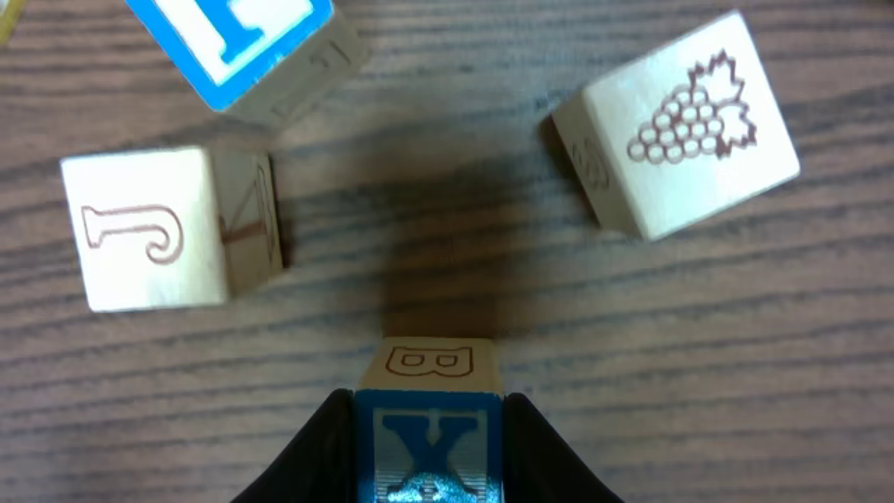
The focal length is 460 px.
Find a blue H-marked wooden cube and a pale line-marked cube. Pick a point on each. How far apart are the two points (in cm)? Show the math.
Blue H-marked wooden cube: at (429, 432), depth ≈ 8.2 cm
Pale line-marked cube: at (675, 134), depth ≈ 7.9 cm
Offset in the image plane ≈ 6.8 cm
Depth offset = 8.2 − 7.9 = 0.3 cm
Distance = √(offset in the image plane² + depth offset²) = √(6.8² + 0.3²) = 6.8 cm
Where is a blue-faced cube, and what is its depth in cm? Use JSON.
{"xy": [261, 53], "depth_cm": 8.0}
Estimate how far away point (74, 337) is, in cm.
12.3
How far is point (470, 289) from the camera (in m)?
0.115
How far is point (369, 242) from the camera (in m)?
0.114
